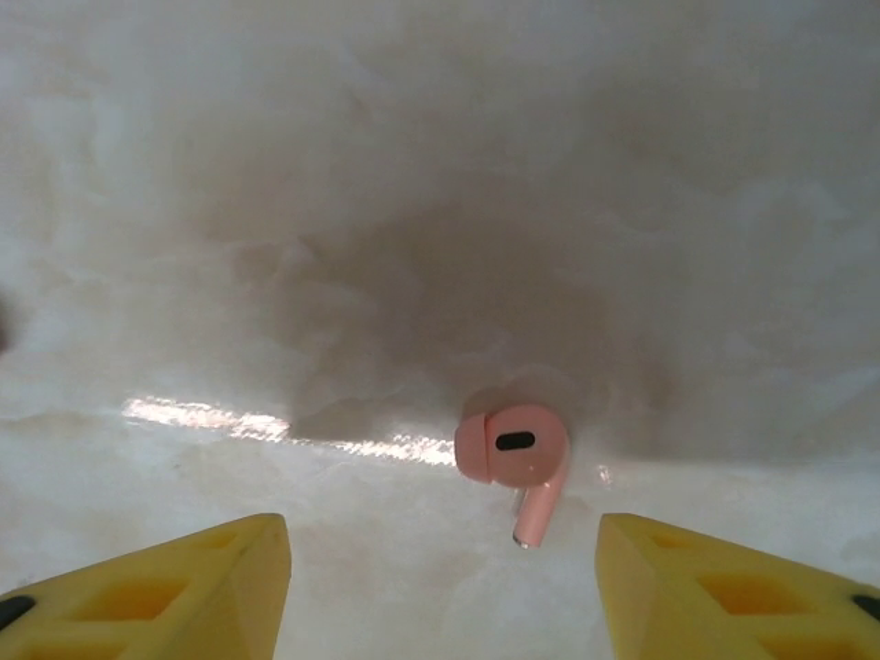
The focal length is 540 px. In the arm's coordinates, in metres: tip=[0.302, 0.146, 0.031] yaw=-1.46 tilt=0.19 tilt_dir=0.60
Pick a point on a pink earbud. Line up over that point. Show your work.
Pink earbud: at (514, 447)
Spot straight below the gripper: (451, 479)
Error right in the picture: about 0.012 m
Error up in the picture: about 0.015 m
Picture right, in the arm's axes = (cos(yaw), sin(yaw)) = (cos(-1.46), sin(-1.46)) = (0.111, -0.994)
Picture up, in the arm's axes = (-sin(yaw), cos(yaw)) = (0.994, 0.111)
Move = error right * picture right + error up * picture up = 0.012 * (0.111, -0.994) + 0.015 * (0.994, 0.111) = (0.016, -0.010) m
New position = tip + move = (0.302, 0.146) + (0.016, -0.010) = (0.318, 0.136) m
Length of the move = sqrt(0.016^2 + (-0.010)^2) = 0.019 m
Lined up before the move (within 0.02 m)? 0.019 < 0.02, so yes
